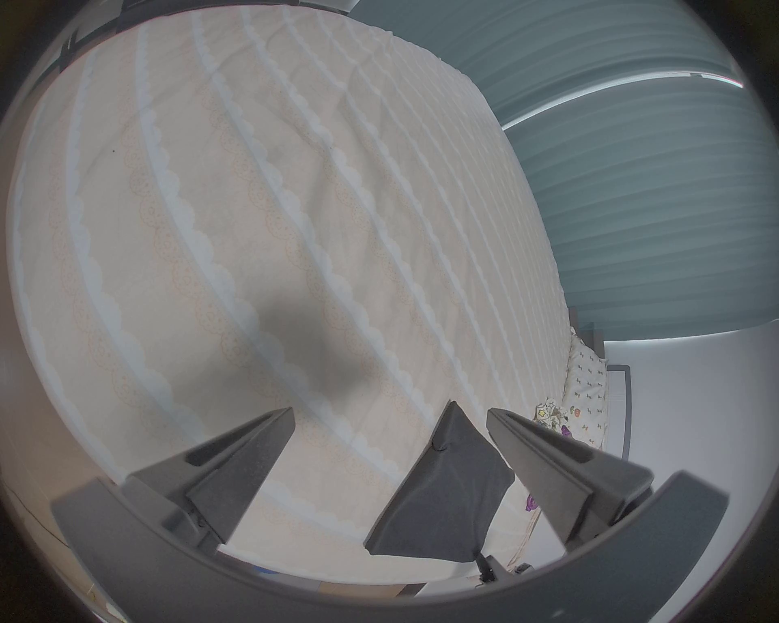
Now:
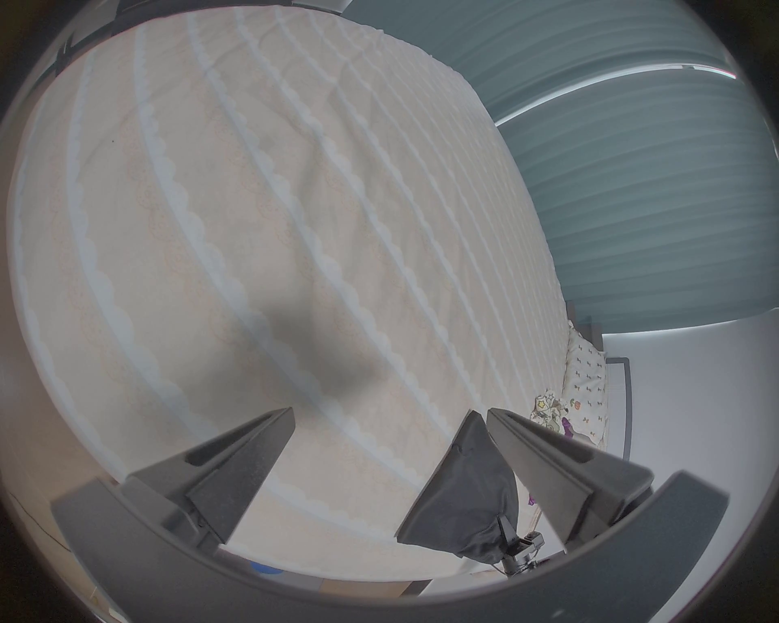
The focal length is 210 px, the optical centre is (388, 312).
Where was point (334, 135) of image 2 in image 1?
[344, 146]
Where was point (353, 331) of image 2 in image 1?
[363, 350]
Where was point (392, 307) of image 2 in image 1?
[401, 325]
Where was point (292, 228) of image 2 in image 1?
[302, 247]
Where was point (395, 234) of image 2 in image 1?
[405, 250]
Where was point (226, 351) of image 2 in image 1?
[238, 374]
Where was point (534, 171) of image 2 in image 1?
[540, 177]
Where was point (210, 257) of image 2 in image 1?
[219, 279]
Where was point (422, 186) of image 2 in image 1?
[431, 198]
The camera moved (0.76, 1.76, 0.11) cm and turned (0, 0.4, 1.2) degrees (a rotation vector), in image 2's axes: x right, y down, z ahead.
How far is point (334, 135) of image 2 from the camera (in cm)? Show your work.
Same point in image 1: (344, 146)
Lens distortion: too large to triangulate
Estimated depth ~ 18.1 cm
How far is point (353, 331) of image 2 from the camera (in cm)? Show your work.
Same point in image 1: (363, 350)
Lens distortion: small
Corrected for the turn = (363, 350) rotated by (0, -0.4, -1.2) degrees = (362, 351)
Disparity in y = 351 - 331 = 20 px
Pixels from centre = 351 - 312 = 39 px
Depth = (focal length * move down - pixels from centre * move ahead) / disparity = (210 * 1.76 - 39 * 0.11) / 20 = (369.6 - 4.29) / 20 = 365.31 / 20 = 18.3 cm
